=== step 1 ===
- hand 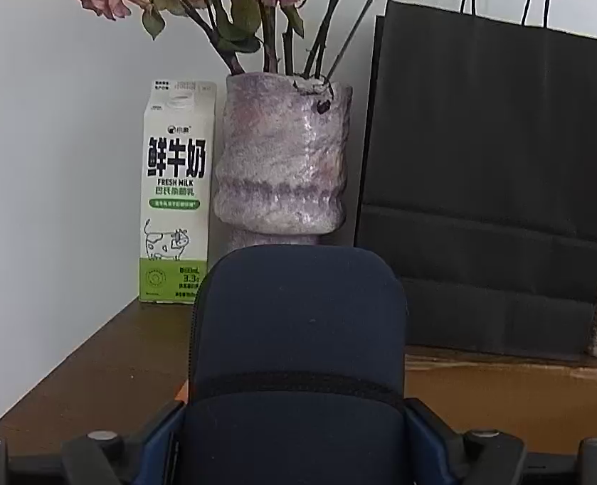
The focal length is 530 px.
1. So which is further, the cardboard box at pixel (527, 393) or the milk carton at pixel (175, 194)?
milk carton
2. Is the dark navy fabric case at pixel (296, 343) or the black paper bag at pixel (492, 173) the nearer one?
dark navy fabric case
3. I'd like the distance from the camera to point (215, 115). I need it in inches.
20.9
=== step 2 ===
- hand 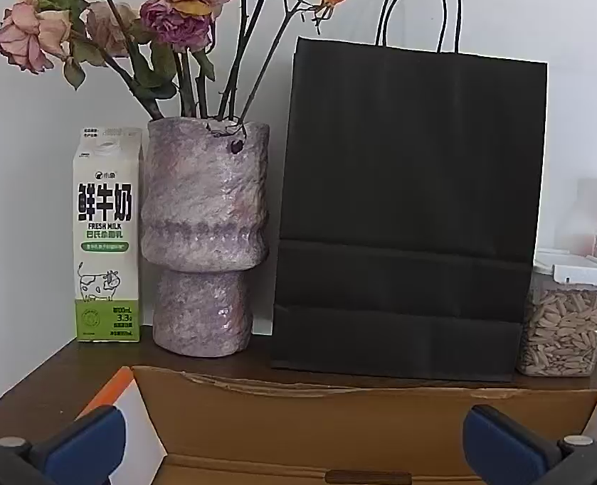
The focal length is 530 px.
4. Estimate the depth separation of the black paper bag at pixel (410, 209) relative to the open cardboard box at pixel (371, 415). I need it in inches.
7.1
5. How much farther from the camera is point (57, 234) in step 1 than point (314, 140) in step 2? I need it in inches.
6.3
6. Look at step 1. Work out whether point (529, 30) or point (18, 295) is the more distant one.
point (18, 295)
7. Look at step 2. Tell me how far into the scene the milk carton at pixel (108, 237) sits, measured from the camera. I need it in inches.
21.4
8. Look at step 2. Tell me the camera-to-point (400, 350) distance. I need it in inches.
20.6
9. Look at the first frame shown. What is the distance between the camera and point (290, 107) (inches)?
18.8
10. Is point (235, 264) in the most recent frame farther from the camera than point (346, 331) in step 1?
Yes.
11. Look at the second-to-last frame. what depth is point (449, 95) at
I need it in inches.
18.8
